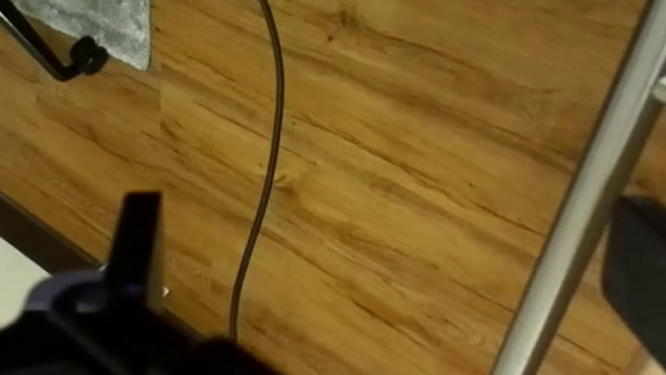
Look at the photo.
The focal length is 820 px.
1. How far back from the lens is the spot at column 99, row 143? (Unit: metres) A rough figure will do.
1.59 m
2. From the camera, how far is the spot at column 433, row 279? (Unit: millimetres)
1308 mm
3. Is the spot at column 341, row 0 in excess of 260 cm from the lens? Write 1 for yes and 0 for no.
0
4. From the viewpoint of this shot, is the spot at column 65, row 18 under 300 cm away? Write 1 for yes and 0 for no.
1
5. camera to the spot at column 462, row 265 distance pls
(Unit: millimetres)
1254 mm
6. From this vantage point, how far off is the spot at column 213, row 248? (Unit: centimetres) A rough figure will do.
157 cm
